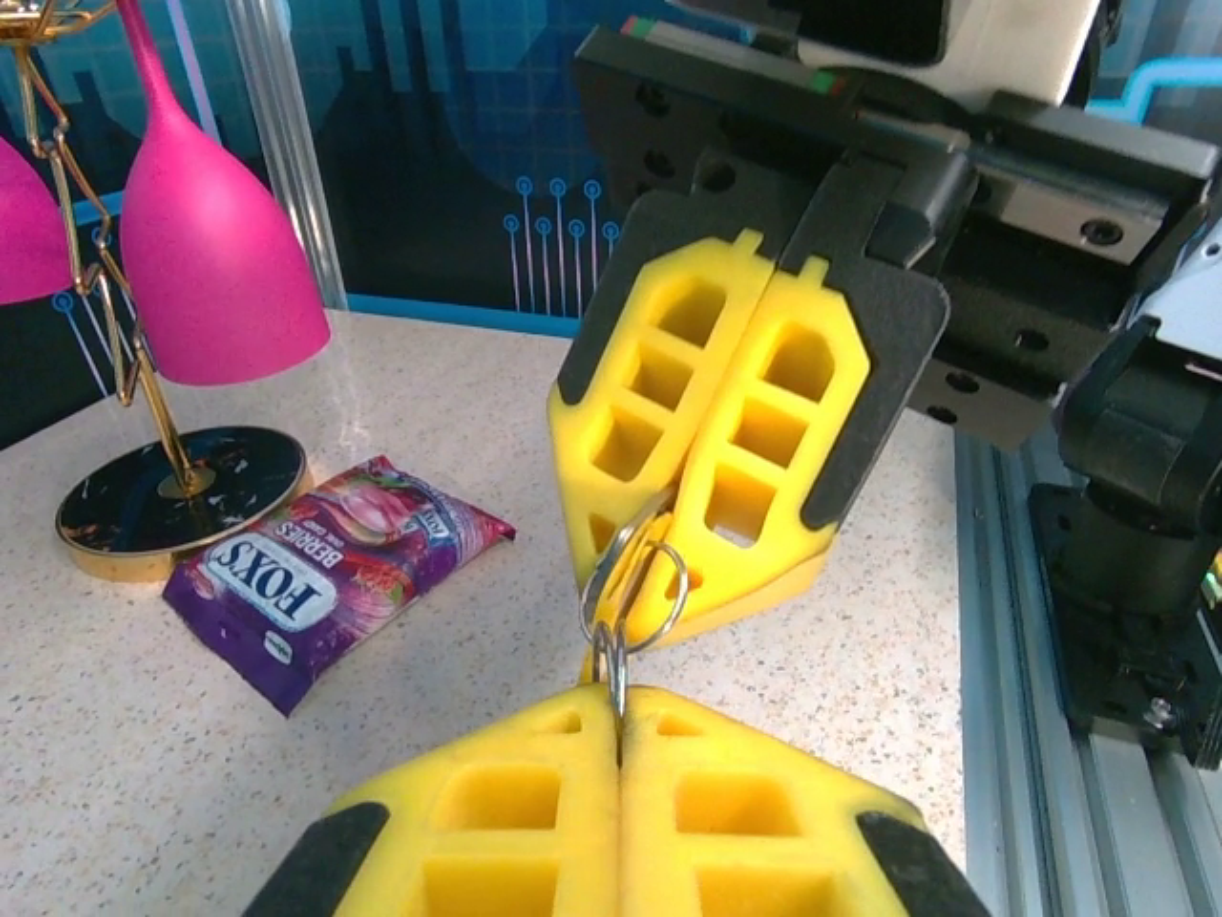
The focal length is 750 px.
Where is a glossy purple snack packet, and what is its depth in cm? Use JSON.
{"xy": [281, 597], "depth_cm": 39.4}
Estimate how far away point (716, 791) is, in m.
0.07
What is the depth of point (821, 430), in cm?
10.8
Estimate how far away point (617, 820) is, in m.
0.06
